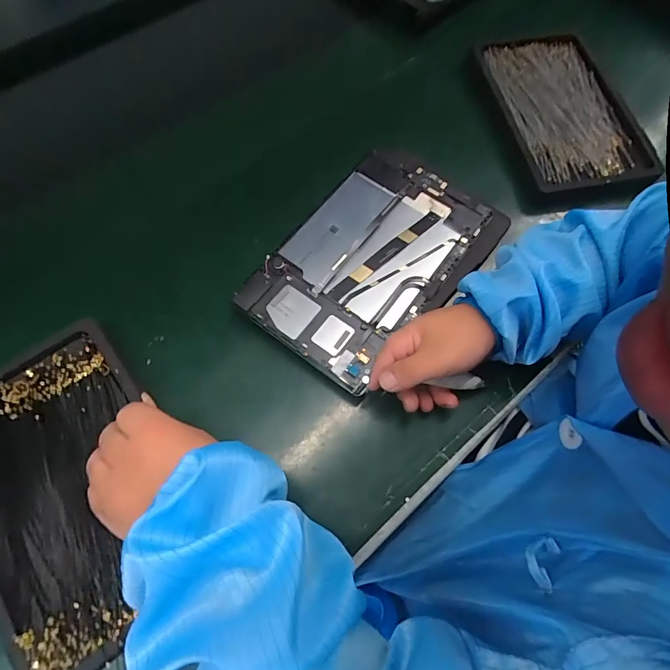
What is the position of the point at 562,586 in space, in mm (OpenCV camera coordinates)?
(111, 122, 193)

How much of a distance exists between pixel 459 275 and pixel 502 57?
0.336 metres

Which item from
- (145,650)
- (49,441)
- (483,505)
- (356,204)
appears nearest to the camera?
(145,650)

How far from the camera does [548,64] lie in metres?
0.508

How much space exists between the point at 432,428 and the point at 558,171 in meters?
0.323

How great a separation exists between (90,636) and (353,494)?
20.8 cm

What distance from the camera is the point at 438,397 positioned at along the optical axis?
347mm

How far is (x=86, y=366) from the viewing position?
1.193 feet

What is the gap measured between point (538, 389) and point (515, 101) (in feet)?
1.150

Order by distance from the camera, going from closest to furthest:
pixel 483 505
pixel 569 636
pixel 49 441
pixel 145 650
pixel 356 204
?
pixel 569 636 < pixel 145 650 < pixel 483 505 < pixel 49 441 < pixel 356 204

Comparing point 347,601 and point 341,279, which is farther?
point 341,279

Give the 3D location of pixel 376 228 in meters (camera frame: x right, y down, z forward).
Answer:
(0.042, -0.105, 0.403)

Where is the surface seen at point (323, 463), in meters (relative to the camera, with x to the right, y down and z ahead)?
(-0.010, 0.110, 0.349)

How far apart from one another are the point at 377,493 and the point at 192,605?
172 millimetres

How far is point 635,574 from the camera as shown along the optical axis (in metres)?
0.165

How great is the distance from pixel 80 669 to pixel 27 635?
45 mm

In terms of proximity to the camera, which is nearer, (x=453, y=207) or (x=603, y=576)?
(x=603, y=576)

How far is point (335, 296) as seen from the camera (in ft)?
1.245

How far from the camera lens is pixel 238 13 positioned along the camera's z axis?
0.649m

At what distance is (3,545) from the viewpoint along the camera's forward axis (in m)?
0.313

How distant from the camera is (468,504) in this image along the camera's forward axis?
321 millimetres

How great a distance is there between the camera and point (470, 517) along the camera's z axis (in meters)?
0.313

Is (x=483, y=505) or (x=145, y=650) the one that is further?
(x=483, y=505)
